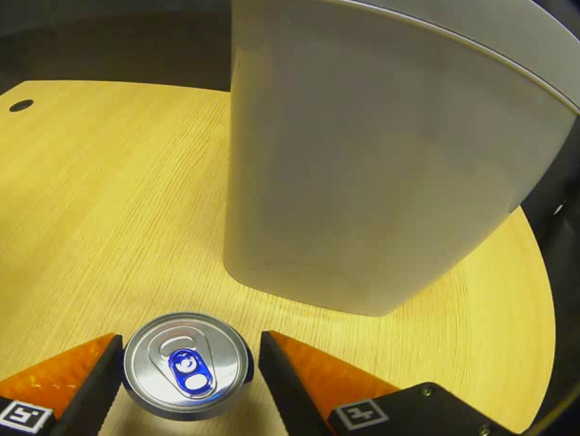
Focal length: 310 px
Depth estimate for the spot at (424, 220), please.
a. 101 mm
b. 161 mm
b.
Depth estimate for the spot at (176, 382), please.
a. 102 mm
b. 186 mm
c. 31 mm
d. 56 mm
a.
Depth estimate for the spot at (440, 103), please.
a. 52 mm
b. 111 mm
b.
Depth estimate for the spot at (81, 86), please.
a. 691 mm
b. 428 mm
b.
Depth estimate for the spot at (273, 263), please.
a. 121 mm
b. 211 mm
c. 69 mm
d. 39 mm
b.
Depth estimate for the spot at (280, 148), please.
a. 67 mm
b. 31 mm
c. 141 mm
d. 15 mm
c.
